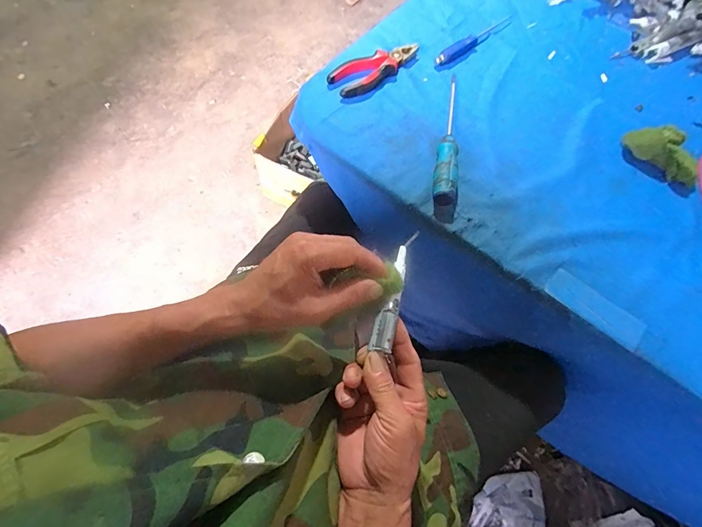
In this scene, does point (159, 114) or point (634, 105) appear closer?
point (634, 105)

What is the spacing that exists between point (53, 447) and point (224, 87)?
143.2cm

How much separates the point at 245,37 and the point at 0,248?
1133 millimetres

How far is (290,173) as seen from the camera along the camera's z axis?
1.095 meters

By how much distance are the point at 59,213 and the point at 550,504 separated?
1.570 metres

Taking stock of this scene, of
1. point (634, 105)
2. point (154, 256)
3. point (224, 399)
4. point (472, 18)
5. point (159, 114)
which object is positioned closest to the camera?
point (224, 399)

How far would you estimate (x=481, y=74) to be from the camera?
0.583m

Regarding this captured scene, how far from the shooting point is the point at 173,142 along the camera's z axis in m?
1.276

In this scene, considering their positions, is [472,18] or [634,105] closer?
[634,105]

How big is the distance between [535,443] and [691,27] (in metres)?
0.917

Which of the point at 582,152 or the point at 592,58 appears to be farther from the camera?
the point at 592,58

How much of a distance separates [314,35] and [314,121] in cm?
128.0

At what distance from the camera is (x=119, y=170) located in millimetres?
1211

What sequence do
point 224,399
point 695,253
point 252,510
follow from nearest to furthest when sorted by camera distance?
point 252,510
point 224,399
point 695,253

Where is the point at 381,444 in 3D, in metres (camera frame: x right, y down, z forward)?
(0.025, 0.148, 0.303)

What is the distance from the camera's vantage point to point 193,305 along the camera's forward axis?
32.6 cm

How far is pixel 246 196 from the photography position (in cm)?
118.7

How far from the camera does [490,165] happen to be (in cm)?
50.7

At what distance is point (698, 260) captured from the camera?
1.533 feet

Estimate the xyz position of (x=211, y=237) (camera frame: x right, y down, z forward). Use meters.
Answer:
(-0.431, -0.081, 1.138)

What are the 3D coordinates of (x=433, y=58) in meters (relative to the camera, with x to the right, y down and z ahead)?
(0.132, -0.328, 0.589)

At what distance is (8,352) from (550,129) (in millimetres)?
667

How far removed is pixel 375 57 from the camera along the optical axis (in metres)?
0.555
